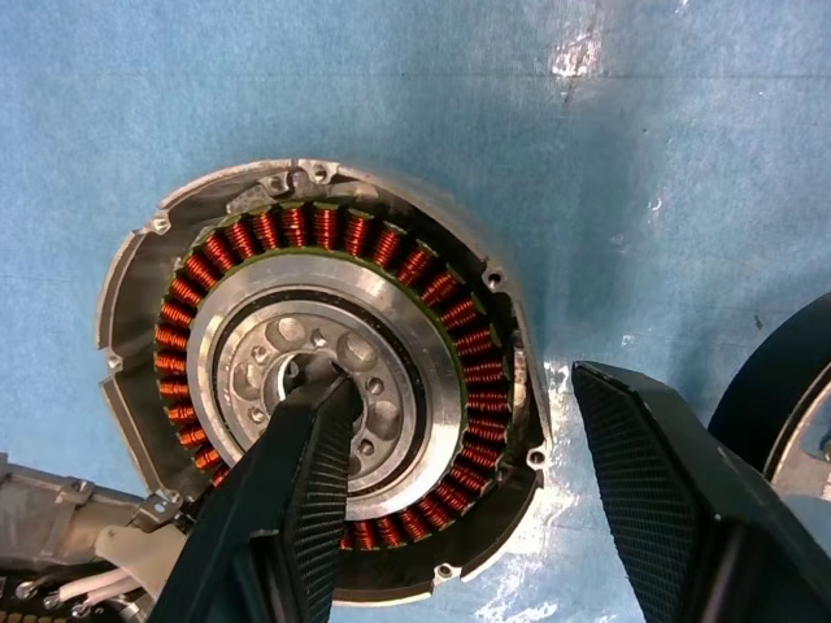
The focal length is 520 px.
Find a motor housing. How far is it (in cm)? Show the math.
Pixel: (387, 418)
Edge pixels: (125, 240), (541, 485)
Span in pixels = √((541 - 125)² + (485 - 240)²) = 483 px
Real span ≈ 9.6 cm
Distance = focal length · real span / span in pixels = 520 · 9.6 / 483 = 10.3 cm
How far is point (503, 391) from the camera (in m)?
0.10
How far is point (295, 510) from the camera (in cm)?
6.6
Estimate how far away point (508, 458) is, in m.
0.10
